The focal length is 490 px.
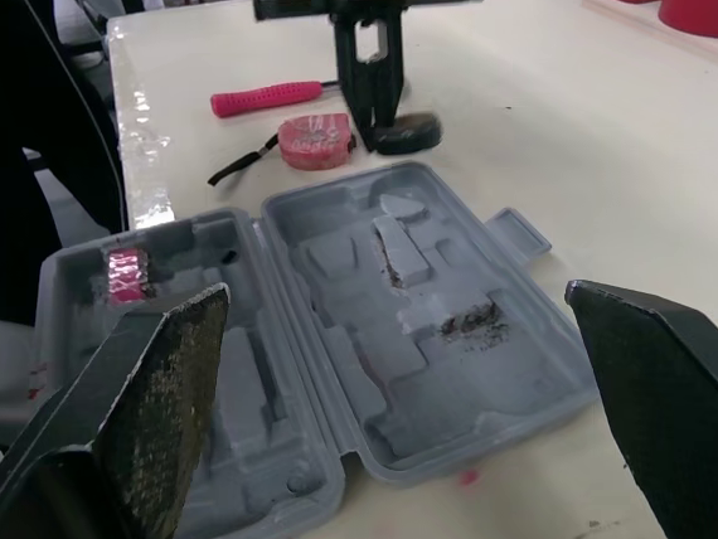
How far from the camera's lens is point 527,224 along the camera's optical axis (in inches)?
10.97

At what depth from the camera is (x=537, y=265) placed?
28.2cm

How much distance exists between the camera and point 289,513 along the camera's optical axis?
0.183m

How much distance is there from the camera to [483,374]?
0.235 metres

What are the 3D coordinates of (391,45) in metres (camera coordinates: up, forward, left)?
(0.117, 0.254, -0.017)

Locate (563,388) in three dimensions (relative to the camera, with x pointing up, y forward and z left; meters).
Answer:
(-0.055, 0.227, -0.095)

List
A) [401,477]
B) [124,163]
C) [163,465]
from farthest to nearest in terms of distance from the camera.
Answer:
[124,163] → [401,477] → [163,465]

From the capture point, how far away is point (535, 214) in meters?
0.319

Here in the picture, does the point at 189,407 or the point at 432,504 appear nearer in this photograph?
the point at 189,407

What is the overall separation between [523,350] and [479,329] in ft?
0.078

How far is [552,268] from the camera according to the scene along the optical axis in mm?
281

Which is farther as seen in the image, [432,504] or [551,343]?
[551,343]

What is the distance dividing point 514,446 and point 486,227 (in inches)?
5.04

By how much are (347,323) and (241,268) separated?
0.079m

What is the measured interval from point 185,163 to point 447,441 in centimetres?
30.3

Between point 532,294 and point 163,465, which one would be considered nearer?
point 163,465

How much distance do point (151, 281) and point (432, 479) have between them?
19.2 centimetres

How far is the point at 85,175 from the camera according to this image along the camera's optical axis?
88.8cm

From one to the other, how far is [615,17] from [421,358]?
546mm

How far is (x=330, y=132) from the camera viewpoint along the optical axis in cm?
37.9

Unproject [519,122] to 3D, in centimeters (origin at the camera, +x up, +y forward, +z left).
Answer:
(12.2, 40.2, -13.2)

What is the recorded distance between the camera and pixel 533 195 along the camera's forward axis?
1.091ft

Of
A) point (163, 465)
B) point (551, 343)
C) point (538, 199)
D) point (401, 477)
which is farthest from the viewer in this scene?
point (538, 199)
